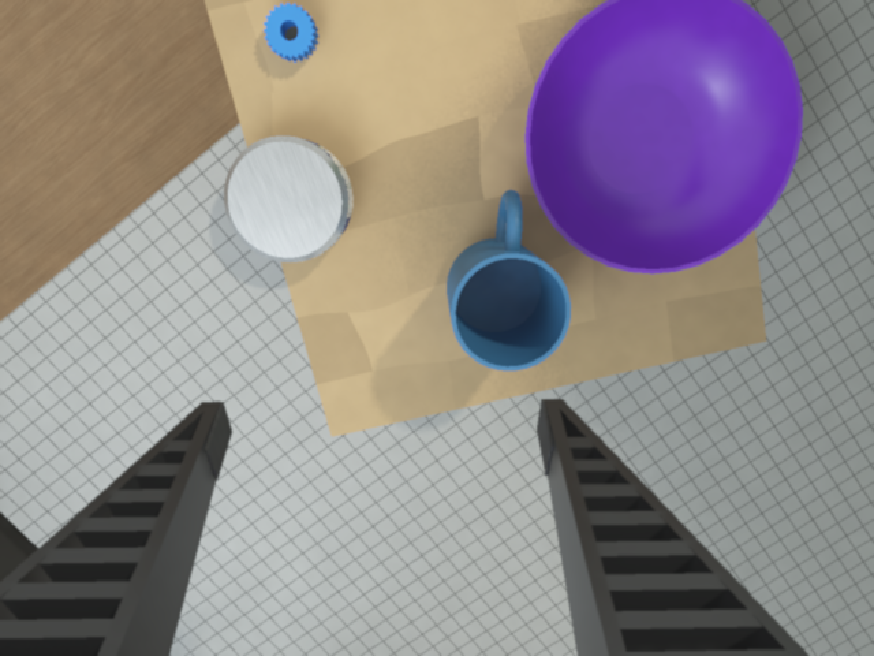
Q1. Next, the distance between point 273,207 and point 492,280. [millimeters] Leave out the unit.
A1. 166

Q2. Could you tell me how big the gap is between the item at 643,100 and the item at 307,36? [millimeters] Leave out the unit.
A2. 150

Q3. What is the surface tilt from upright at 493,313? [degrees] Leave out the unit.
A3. 90

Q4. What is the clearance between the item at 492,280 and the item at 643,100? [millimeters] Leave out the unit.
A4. 11

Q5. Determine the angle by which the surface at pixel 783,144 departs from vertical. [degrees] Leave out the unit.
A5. 25

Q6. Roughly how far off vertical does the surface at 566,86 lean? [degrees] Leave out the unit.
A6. 45

